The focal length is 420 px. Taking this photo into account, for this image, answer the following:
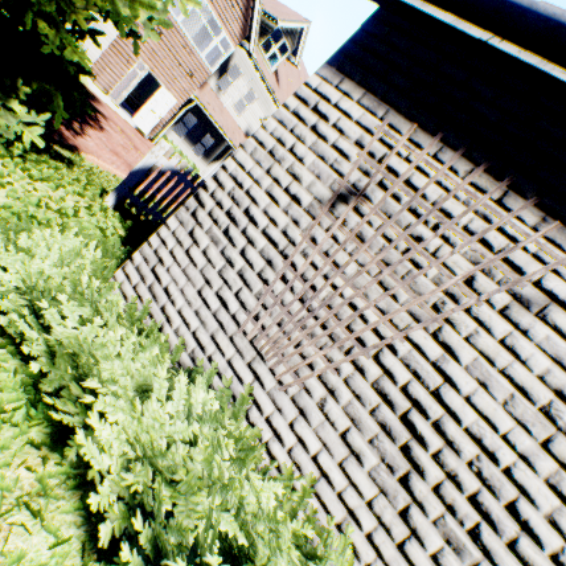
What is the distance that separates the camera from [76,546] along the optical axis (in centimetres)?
206

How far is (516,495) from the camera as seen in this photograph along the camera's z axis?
2293mm

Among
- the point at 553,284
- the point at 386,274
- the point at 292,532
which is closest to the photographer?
the point at 292,532

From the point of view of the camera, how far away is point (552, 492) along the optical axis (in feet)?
7.39

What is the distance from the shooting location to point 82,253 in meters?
3.05

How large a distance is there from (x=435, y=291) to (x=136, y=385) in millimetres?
1924

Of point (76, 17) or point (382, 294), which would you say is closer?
point (382, 294)

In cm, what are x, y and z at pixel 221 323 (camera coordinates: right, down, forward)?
(-49, 31, 321)

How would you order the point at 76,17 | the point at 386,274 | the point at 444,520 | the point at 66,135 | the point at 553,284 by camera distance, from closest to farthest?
the point at 444,520
the point at 553,284
the point at 386,274
the point at 76,17
the point at 66,135

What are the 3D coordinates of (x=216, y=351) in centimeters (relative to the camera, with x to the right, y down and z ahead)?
(-52, 52, 315)

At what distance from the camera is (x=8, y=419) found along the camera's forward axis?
239cm

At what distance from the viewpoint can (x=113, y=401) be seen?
2336 millimetres

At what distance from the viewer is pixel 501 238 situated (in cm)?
272

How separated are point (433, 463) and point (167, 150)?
5886mm

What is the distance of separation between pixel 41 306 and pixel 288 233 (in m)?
1.81

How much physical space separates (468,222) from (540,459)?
4.53 ft

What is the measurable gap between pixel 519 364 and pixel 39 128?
6144 mm

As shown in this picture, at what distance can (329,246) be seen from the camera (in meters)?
3.09

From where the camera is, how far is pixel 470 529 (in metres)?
2.30

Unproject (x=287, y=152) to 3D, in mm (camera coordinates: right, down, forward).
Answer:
(11, -1030, 3474)

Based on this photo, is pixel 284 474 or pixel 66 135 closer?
pixel 284 474

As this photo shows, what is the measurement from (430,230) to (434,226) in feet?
0.11

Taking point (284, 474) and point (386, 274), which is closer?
point (284, 474)
